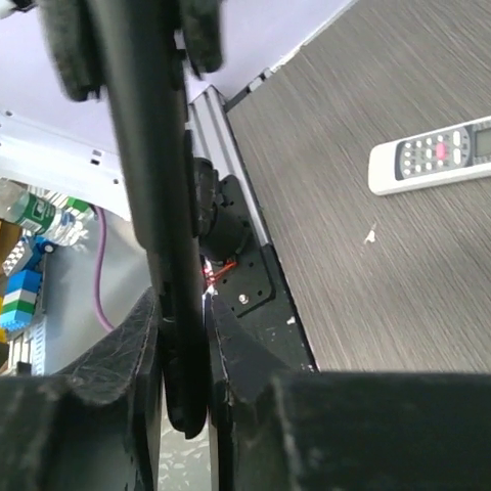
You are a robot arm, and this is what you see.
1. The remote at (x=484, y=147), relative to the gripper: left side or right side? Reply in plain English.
In this image, the remote at (x=484, y=147) sits on the gripper's right.
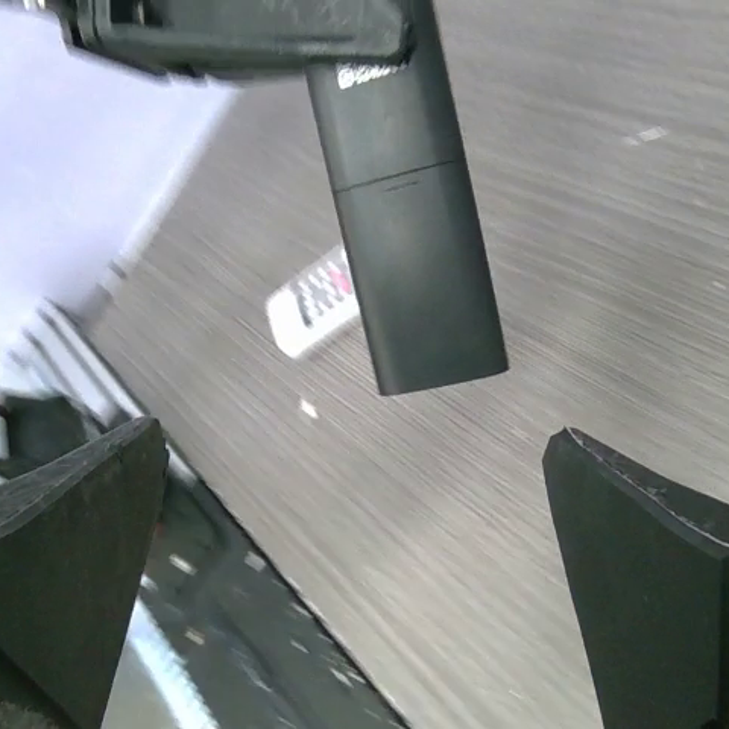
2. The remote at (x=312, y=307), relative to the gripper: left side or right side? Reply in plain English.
In this image, the remote at (x=312, y=307) sits on the gripper's left.
